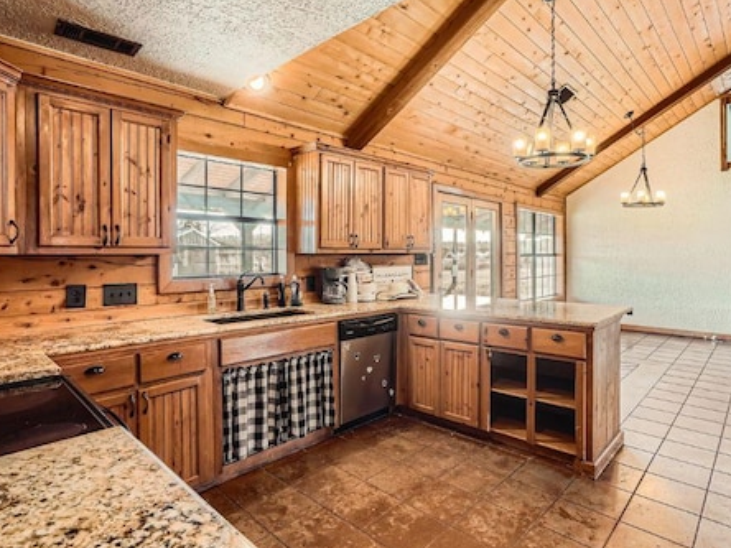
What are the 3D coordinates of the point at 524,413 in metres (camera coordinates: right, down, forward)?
(1.14, 0.99, 3.14)

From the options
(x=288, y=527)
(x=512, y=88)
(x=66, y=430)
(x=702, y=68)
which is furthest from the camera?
(x=702, y=68)

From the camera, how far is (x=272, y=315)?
125 inches

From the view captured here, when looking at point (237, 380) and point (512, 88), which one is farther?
point (512, 88)

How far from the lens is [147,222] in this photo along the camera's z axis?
263cm

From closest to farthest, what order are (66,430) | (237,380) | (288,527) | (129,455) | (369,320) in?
1. (129,455)
2. (66,430)
3. (288,527)
4. (237,380)
5. (369,320)

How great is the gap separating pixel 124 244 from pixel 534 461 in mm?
2756

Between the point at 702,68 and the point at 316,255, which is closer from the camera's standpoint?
the point at 316,255

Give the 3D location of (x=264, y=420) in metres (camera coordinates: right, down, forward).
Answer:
(-0.60, 0.88, 2.81)

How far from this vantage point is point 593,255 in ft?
24.5

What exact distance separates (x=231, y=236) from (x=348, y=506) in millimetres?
2052

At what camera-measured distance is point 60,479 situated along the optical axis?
0.95 m

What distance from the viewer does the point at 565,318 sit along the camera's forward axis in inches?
105

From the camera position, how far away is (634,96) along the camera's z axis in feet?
16.9

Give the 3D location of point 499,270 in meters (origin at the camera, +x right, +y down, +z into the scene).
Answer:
(1.92, -0.06, 6.17)

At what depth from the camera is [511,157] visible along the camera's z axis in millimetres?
5544

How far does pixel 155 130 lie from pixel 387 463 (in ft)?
8.00

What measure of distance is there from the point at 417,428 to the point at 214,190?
231cm

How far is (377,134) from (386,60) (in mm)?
726

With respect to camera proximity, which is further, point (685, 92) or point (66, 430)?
point (685, 92)

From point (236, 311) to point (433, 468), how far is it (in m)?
1.70

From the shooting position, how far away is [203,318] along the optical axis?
2.97m

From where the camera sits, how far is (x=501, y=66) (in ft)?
12.7
